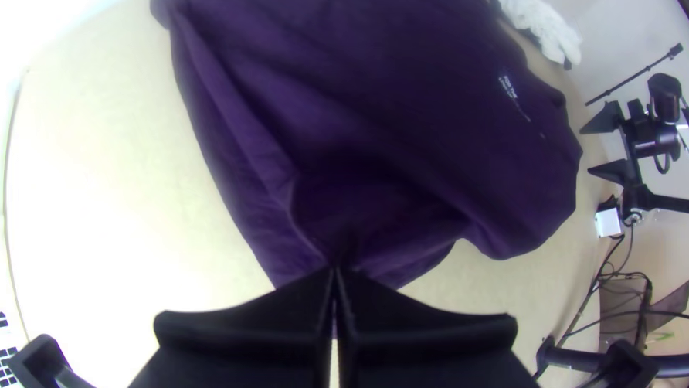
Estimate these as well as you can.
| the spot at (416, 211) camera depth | 0.237 m |
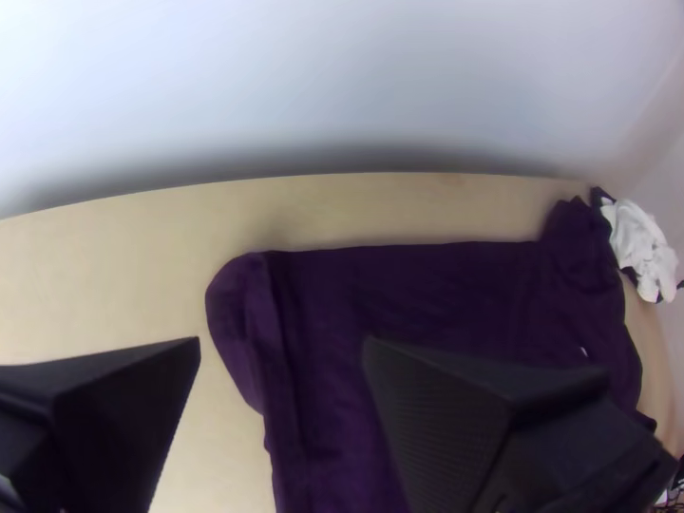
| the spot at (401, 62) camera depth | 0.339 m |
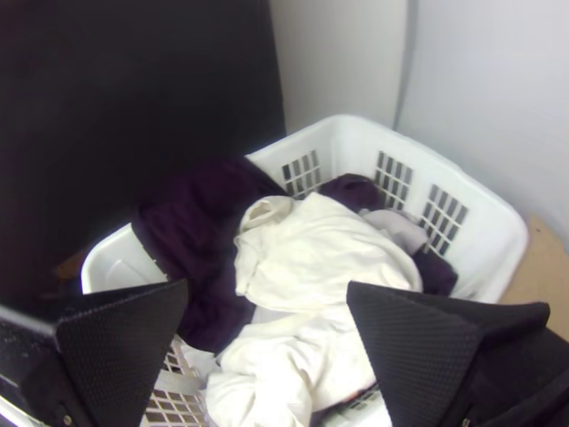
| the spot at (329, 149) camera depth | 0.514 m |
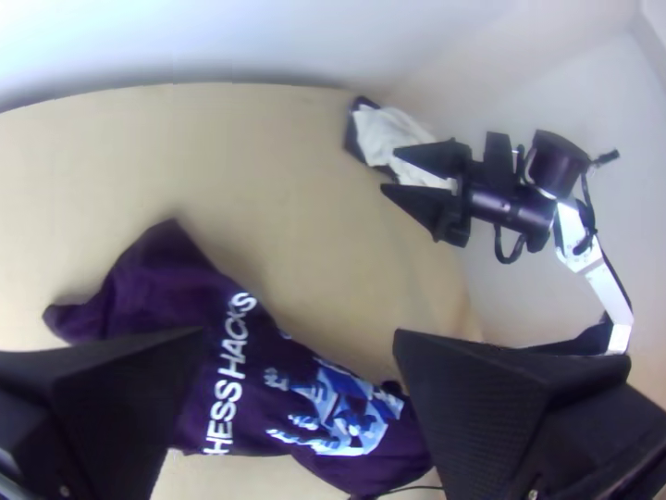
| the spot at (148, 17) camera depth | 0.330 m |
